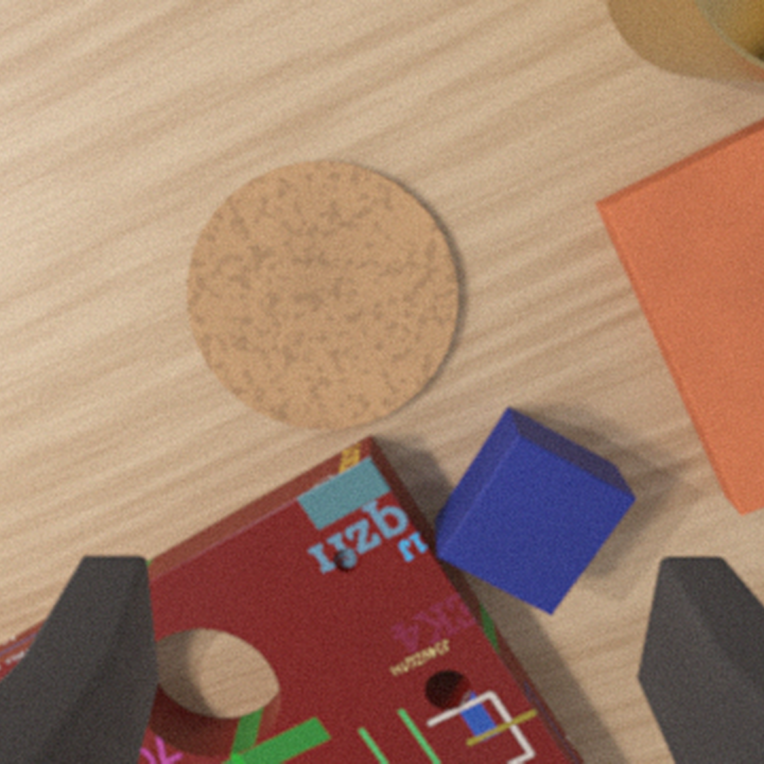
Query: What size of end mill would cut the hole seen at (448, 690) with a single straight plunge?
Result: 17 mm
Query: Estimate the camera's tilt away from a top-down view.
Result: 17°
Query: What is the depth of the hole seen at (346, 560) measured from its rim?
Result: 4 mm
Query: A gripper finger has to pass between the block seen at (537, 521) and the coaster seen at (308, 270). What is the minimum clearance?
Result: 28 mm
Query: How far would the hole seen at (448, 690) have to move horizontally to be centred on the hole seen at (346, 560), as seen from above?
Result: 60 mm
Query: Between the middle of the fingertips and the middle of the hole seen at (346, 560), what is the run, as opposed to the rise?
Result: 79 mm
